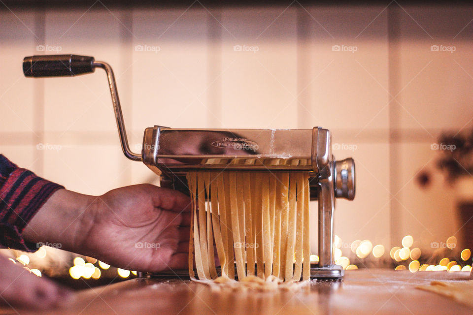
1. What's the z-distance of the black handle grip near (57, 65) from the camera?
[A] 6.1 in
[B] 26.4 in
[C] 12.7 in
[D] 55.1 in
B
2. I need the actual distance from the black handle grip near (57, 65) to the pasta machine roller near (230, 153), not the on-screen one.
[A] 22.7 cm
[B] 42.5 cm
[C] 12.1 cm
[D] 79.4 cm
A
